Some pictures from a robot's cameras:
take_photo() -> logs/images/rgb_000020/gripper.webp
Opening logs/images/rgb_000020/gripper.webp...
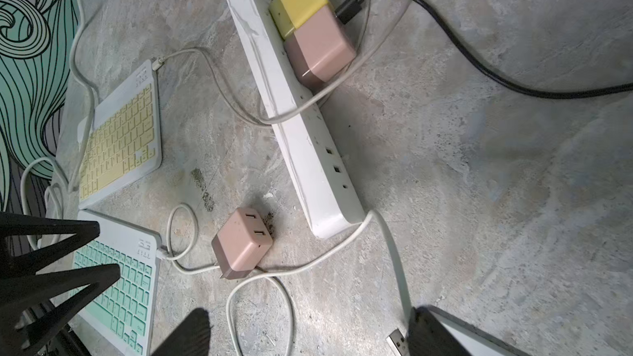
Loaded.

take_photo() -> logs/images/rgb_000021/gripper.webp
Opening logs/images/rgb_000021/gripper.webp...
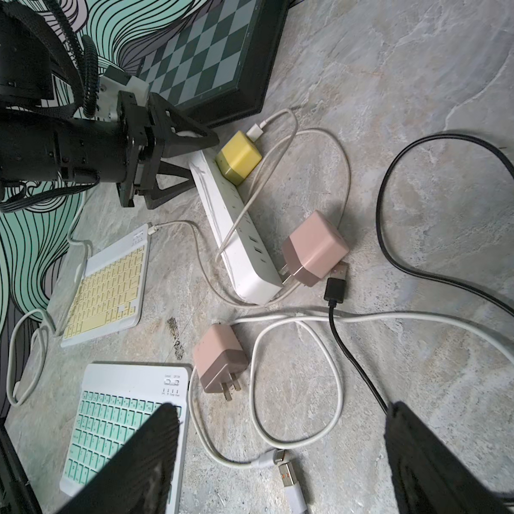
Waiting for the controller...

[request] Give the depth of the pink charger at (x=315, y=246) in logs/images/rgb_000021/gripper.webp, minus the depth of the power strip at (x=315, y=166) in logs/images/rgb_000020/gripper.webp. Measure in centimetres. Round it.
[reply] 4 cm
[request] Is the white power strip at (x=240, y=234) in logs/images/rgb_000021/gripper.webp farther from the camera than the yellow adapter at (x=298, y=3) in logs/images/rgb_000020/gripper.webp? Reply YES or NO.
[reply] YES
